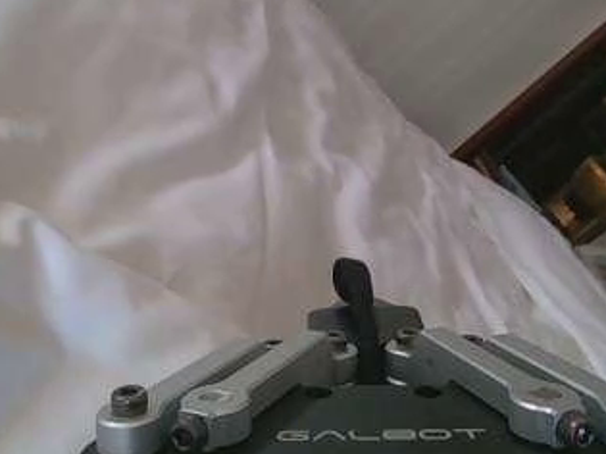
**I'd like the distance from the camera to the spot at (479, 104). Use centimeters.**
369.9 cm

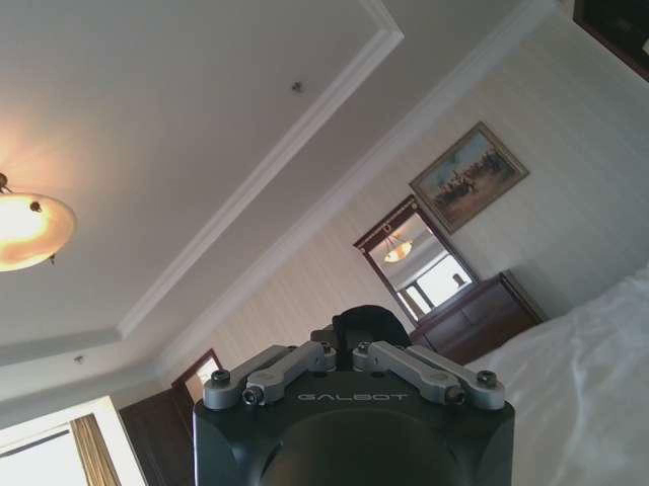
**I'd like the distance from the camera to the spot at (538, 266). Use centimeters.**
314.7 cm

